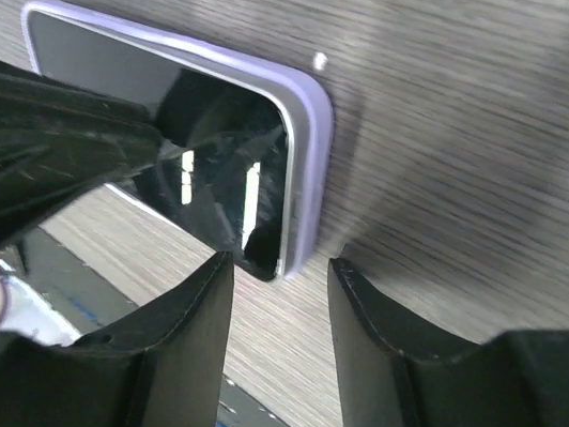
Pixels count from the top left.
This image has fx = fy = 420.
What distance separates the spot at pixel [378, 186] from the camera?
From where the picture was taken, the spot at pixel [378, 186] is about 5.0 inches away.

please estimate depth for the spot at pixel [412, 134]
The distance from the camera to the spot at pixel [412, 134] comes out to 4.4 inches.

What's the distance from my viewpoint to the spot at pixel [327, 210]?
The spot at pixel [327, 210] lies at roughly 5.6 inches from the camera.

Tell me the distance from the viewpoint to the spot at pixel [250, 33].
The camera is separated from the spot at pixel [250, 33] by 5.1 inches.

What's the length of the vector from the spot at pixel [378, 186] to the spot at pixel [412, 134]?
The real-world distance between the spot at pixel [378, 186] and the spot at pixel [412, 134] is approximately 0.8 inches.

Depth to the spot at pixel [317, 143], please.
The spot at pixel [317, 143] sits 4.8 inches from the camera.

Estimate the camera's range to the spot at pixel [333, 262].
By my estimate, the spot at pixel [333, 262] is 5.3 inches from the camera.

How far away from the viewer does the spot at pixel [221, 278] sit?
The distance from the camera to the spot at pixel [221, 278] comes out to 4.9 inches.

